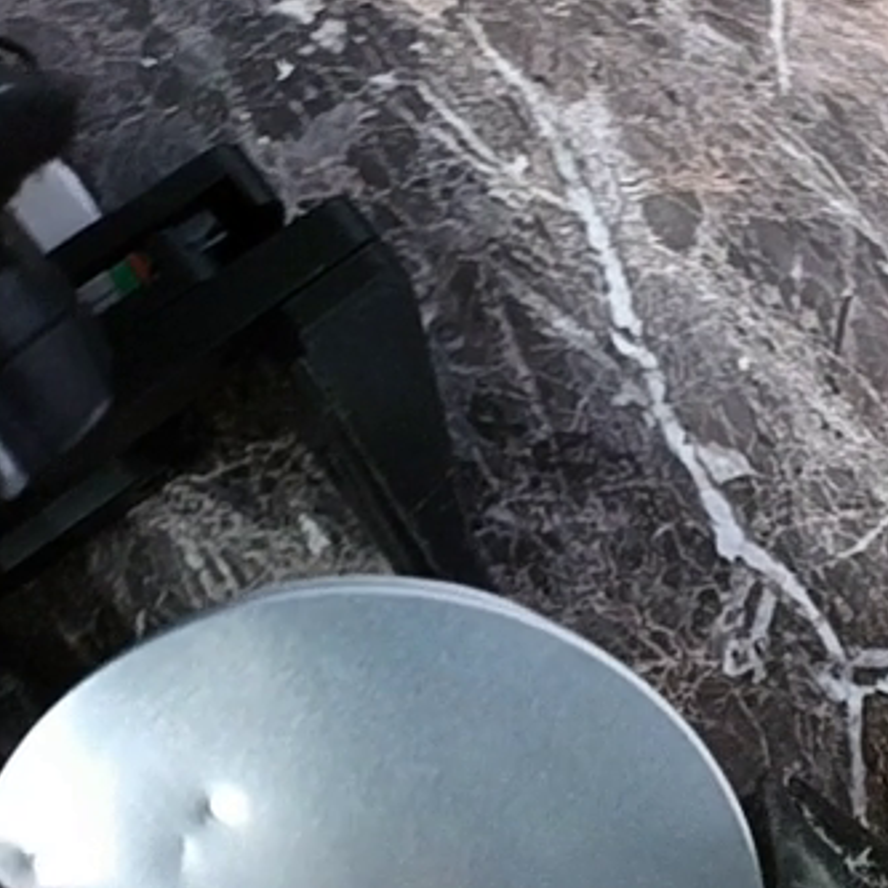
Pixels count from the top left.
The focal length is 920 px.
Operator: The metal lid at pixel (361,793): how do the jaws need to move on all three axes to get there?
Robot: right 0.1 centimeters, then up 1.3 centimeters, then back 0.4 centimeters
